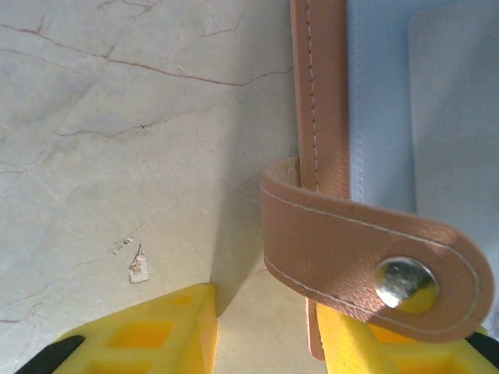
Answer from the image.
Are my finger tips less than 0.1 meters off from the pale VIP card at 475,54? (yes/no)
Yes.

